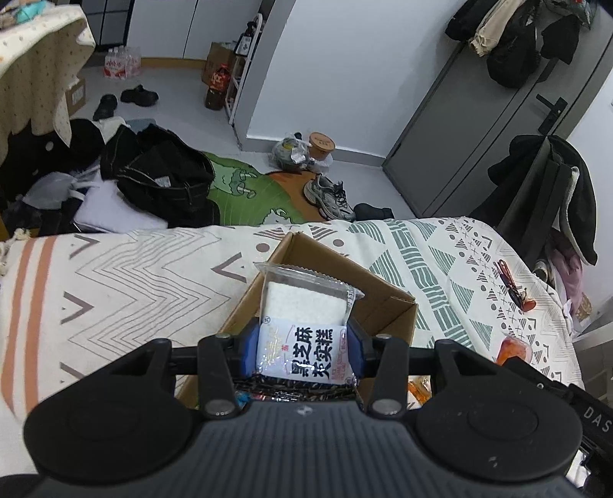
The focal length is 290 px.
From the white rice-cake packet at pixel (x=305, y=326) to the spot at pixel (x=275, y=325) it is 0.6 inches.
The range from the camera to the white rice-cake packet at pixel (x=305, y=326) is 5.3 inches.
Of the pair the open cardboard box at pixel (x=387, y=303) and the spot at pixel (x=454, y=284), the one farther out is the spot at pixel (x=454, y=284).
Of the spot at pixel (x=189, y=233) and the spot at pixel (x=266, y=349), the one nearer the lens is the spot at pixel (x=266, y=349).
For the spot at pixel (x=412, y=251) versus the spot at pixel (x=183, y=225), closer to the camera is the spot at pixel (x=412, y=251).
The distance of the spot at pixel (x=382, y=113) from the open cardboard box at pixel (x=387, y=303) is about 54.0 inches.
